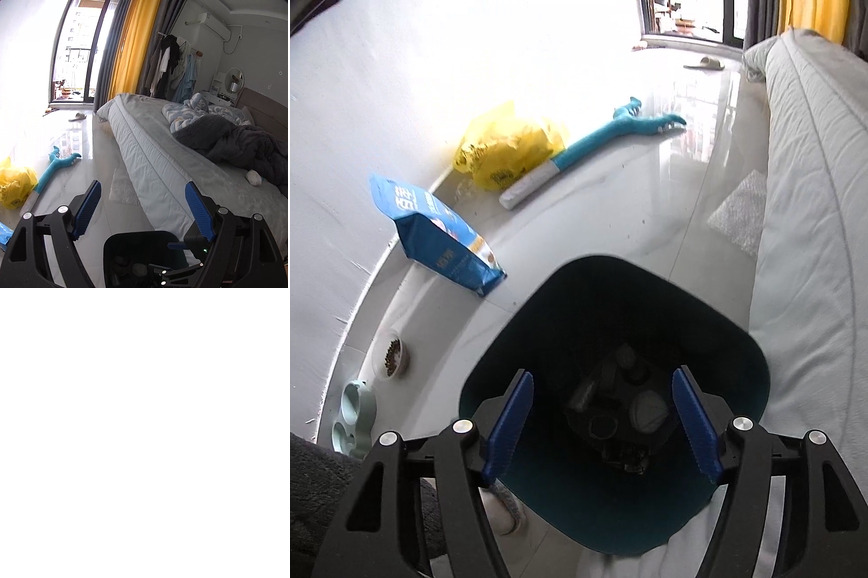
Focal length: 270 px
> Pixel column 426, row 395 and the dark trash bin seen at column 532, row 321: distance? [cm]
48.2 cm.
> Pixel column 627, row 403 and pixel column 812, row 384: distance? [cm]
34.3 cm.
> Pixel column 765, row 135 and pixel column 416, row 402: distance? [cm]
131.6 cm.
